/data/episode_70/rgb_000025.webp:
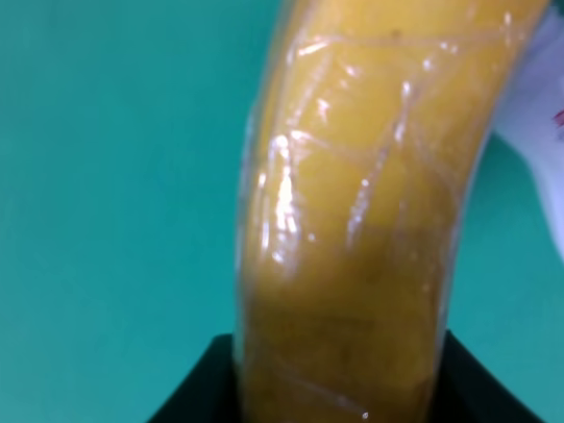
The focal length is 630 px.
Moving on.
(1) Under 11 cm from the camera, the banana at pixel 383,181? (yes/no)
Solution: yes
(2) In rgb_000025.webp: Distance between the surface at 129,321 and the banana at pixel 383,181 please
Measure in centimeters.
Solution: about 21.0 cm
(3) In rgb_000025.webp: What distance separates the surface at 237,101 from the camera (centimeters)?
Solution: about 24.6 cm
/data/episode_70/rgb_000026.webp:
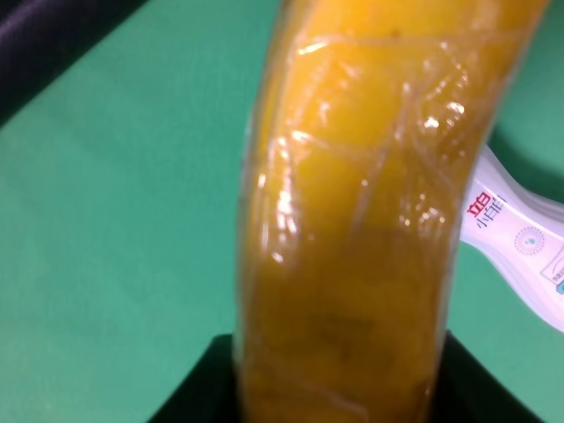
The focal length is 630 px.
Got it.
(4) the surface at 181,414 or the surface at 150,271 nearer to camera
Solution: the surface at 181,414
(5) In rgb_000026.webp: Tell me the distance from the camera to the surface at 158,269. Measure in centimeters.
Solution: about 28.8 cm
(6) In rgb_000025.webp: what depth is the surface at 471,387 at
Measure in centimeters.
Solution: about 9.7 cm
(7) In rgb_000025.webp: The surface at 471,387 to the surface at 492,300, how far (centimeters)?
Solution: about 18.7 cm
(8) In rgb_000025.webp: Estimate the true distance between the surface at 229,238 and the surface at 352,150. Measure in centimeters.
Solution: about 18.2 cm
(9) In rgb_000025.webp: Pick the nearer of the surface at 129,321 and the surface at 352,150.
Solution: the surface at 352,150
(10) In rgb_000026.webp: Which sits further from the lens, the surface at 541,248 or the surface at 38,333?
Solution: the surface at 38,333
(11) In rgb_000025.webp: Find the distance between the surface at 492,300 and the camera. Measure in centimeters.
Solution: about 27.3 cm
